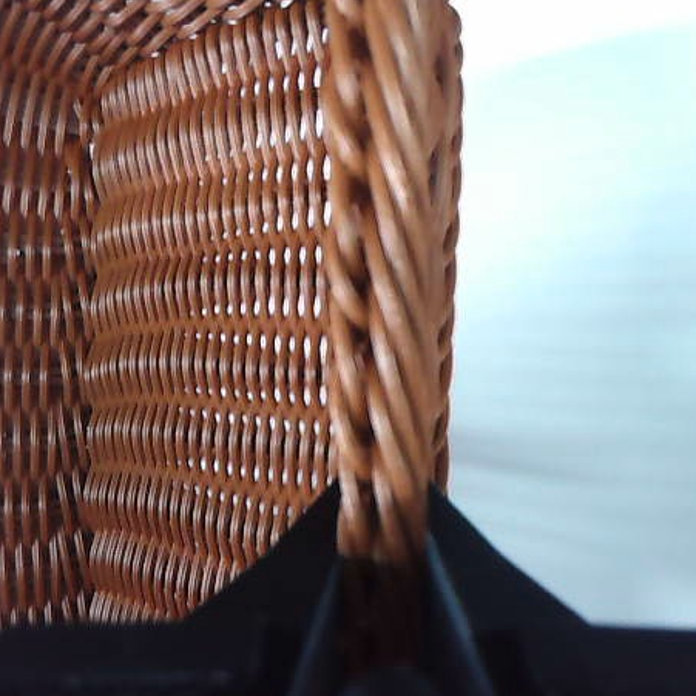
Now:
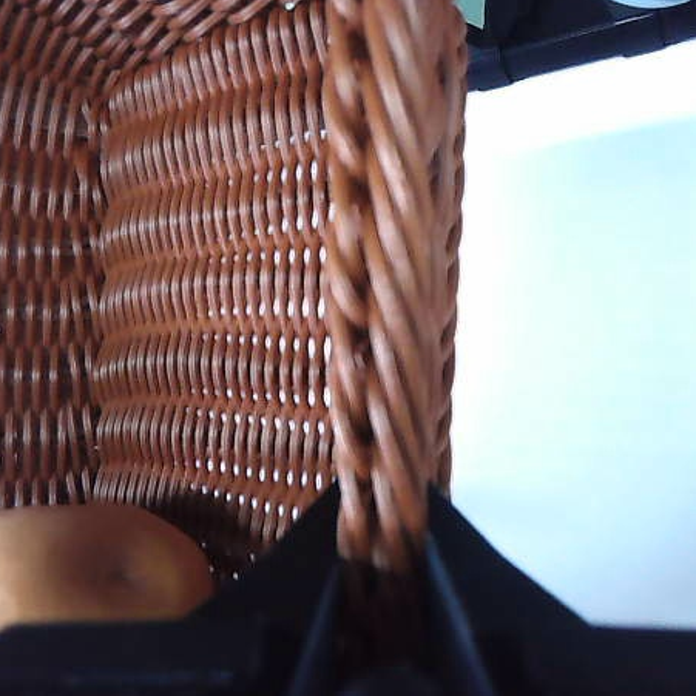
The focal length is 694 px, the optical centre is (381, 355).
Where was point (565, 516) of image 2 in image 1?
[582, 361]
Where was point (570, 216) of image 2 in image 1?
[595, 18]
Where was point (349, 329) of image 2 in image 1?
moved
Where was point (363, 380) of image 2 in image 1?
moved
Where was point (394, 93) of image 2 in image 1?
moved
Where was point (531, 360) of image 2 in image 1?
[546, 189]
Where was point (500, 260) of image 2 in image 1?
[511, 76]
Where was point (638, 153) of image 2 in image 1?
out of view
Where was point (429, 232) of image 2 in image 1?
moved
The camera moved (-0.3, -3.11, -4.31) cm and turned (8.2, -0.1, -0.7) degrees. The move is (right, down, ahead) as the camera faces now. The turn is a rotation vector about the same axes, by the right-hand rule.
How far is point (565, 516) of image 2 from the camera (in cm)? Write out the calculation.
Match in image 1: (582, 361)
Lens distortion: small
With the camera's turn undone = (582, 361) rotated by (-8.2, 0.1, 0.7) degrees = (585, 464)
Disparity in y = 464 - 516 = -52 px
Pixels from centre = 464 - 355 = 109 px
Depth = (focal length * move down - pixels from centre * move ahead) / disparity = (694 * (-3.11) - 109 * (-4.31)) / (-52) = (-2158.34 - (-469.79)) / (-52) = -1688.55 / (-52) = 32.5 cm
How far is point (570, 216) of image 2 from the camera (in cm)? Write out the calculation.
Match in image 1: (595, 18)
Lens distortion: small
With the camera's turn undone = (595, 18) rotated by (-8.2, 0.1, 0.7) degrees = (588, 136)
Disparity in y = 136 - 216 = -80 px
Pixels from centre = 136 - 355 = -219 px
Depth = (focal length * move down - pixels from centre * move ahead) / disparity = (694 * (-3.11) - (-219) * (-4.31)) / (-80) = (-2158.34 - 943.89) / (-80) = -3102.23 / (-80) = 38.8 cm
